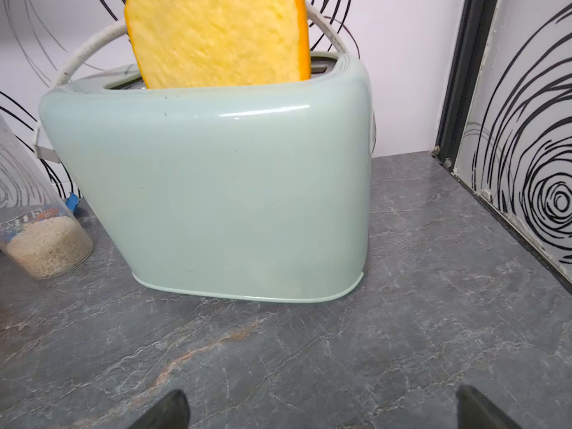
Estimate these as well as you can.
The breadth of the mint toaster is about 20.4 cm.
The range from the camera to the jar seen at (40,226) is 27.3 cm.
